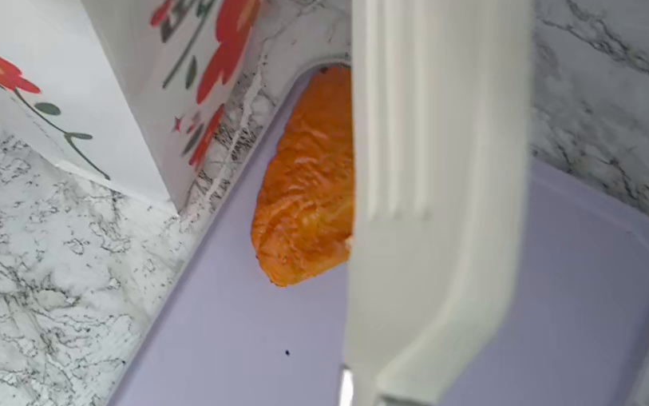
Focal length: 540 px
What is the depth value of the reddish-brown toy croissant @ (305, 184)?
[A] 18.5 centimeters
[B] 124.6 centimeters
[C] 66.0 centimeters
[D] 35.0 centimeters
D
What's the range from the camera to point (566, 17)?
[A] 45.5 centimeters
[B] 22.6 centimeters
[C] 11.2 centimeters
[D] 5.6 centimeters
A
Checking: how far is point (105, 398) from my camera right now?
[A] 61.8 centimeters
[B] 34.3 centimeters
B
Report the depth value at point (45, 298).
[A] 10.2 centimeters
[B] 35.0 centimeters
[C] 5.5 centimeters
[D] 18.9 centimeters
B
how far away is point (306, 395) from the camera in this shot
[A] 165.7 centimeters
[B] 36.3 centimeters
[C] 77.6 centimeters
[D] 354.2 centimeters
B
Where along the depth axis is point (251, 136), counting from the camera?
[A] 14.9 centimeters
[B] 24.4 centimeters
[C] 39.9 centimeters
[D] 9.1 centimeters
C
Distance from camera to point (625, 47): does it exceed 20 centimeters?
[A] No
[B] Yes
B
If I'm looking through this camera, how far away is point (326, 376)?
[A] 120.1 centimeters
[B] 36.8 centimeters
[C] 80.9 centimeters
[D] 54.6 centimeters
B
